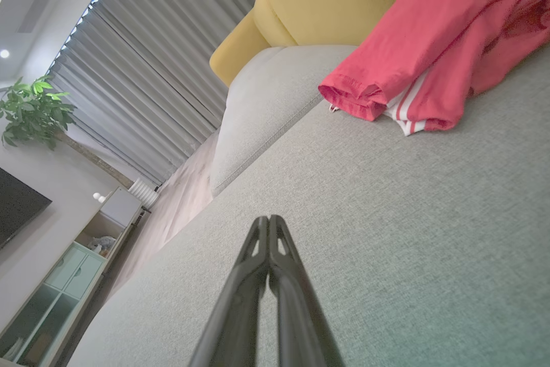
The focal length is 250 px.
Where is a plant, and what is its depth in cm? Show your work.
Pixel: (34, 109)
Edge pixels: (11, 145), (50, 92)
Apparent size = √((50 - 11)² + (145 - 92)²) = 66 px
Physical size ≈ 72.5 cm
Depth = focal length × physical size / apparent size = 250 × 72.5 / 66 = 274.6 cm
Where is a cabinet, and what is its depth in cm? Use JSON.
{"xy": [73, 276], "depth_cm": 198.3}
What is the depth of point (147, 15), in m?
2.968
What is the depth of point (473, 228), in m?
0.137
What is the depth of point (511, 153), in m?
0.144
